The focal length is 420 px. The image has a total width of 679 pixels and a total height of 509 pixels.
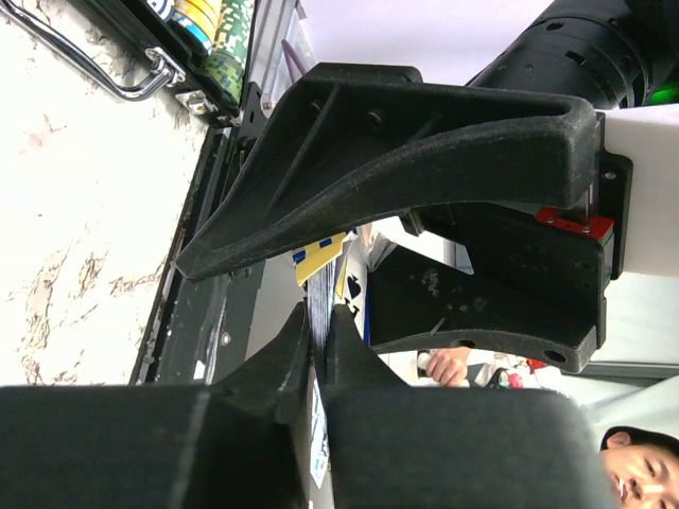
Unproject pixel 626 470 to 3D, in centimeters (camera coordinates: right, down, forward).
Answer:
(60.4, 44.9, 87.6)

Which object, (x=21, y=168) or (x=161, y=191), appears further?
(x=161, y=191)

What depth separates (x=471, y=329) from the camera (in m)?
0.155

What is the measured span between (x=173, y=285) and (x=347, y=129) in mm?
268

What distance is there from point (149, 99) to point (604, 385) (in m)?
2.582

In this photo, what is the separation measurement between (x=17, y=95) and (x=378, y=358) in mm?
260

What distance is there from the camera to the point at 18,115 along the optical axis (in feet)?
0.754

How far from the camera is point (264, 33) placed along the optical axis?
50.5cm

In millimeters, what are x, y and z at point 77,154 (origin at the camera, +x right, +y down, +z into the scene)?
(-170, -68, 264)

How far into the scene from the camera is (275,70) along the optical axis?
1.747 feet

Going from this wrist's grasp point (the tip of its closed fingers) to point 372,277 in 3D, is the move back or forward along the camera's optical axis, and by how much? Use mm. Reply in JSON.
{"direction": "forward", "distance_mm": 40}

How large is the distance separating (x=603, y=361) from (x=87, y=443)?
274.3 centimetres

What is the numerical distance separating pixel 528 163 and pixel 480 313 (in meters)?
0.083

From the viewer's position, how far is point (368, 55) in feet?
2.163

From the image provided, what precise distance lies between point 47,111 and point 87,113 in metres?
0.029

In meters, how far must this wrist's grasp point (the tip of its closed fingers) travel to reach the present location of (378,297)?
0.039

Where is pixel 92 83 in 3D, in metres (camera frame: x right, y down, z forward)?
(-0.168, -0.118, 0.276)

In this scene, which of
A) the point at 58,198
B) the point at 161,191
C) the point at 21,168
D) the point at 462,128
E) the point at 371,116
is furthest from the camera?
the point at 161,191

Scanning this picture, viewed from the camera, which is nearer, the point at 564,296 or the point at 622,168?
the point at 622,168

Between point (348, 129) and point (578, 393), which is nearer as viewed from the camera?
point (348, 129)

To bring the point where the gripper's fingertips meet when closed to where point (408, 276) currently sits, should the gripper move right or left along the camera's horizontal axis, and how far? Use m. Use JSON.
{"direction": "right", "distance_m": 0.035}

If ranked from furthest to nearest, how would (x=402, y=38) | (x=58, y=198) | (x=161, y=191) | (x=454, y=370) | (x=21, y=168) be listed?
(x=454, y=370), (x=402, y=38), (x=161, y=191), (x=58, y=198), (x=21, y=168)

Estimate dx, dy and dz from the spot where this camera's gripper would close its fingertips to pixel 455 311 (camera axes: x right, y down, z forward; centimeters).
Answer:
(5.1, 0.1, 1.3)

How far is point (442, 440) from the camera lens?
0.031 metres

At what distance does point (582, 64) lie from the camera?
0.137m

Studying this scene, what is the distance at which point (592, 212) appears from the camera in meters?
0.115

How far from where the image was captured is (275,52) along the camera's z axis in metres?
0.530
